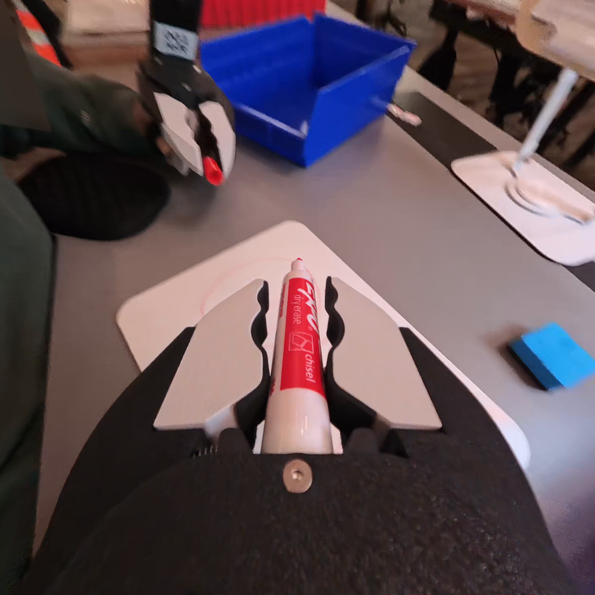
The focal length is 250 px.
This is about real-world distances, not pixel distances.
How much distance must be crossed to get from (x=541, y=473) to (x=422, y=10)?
600.1cm

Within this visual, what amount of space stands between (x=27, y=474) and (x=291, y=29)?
0.701 m

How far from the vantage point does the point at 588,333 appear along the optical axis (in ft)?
0.883

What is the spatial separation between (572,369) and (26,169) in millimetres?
668

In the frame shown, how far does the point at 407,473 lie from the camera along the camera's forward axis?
0.050 metres

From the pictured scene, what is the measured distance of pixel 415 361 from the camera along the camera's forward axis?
0.079 metres

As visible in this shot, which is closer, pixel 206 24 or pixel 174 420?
pixel 174 420

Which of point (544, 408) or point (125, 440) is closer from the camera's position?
point (125, 440)

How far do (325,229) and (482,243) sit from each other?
0.206 meters

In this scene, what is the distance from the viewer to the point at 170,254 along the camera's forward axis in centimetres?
28.9

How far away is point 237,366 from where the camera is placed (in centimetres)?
7.8

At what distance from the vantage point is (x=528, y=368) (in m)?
0.244

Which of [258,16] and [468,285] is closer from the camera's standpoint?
[468,285]

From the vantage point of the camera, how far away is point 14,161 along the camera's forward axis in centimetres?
35.5

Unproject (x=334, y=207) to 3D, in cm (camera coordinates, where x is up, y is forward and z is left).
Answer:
(12.4, 35.1, -5.1)

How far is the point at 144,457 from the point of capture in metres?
0.056

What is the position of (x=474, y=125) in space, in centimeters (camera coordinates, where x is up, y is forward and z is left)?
(34.2, 50.7, -35.2)
